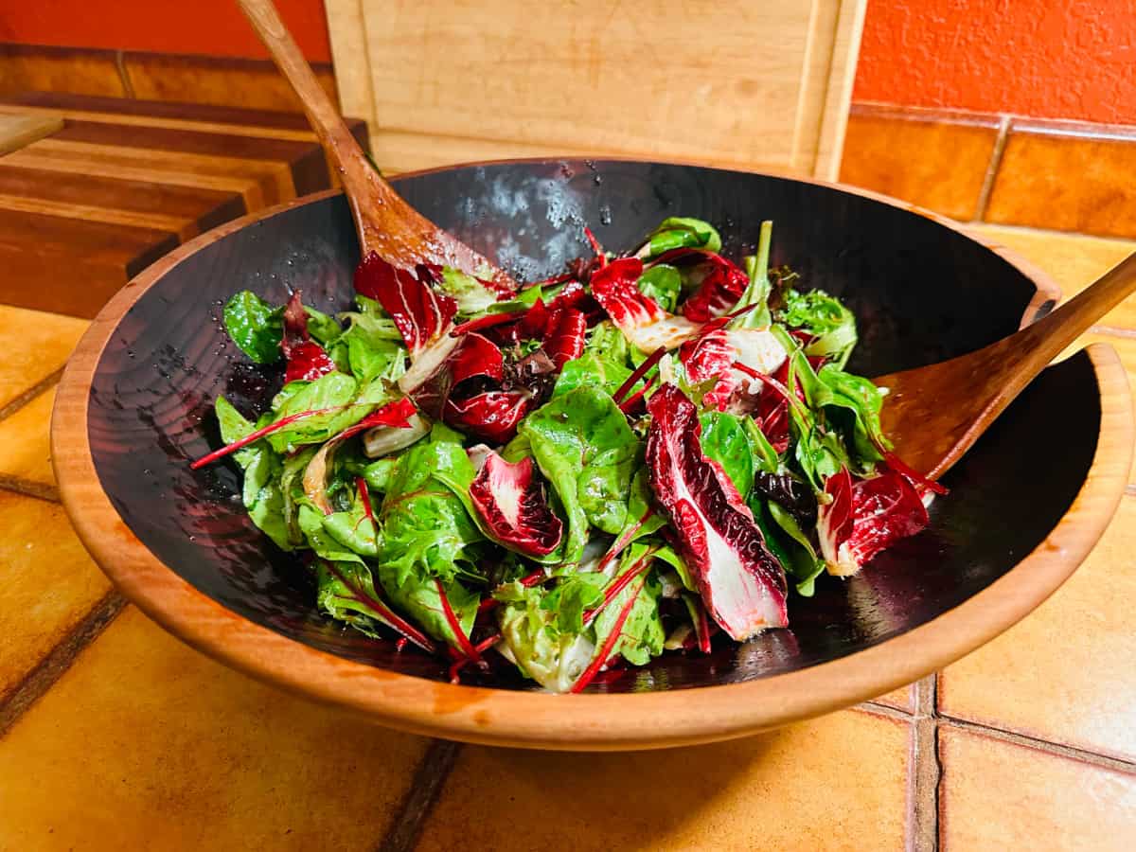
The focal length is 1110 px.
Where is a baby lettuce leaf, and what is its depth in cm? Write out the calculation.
Location: (584, 459)
Endpoints: (573, 391), (579, 557)
Apparent size = √((579 - 573)² + (557 - 391)²) = 166 px
Real size ≈ 6.1 cm
Depth = focal length × real size / apparent size = 1110 × 6.1 / 166 = 40.8 cm
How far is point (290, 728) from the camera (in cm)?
42.3
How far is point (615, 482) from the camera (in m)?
0.403
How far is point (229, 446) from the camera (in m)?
0.425
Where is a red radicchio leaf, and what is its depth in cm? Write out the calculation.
Location: (712, 523)
Endpoints: (653, 396), (760, 630)
Apparent size = √((760 - 653)² + (630 - 396)²) = 257 px
Real size ≈ 8.9 cm
Depth = focal length × real size / apparent size = 1110 × 8.9 / 257 = 38.4 cm
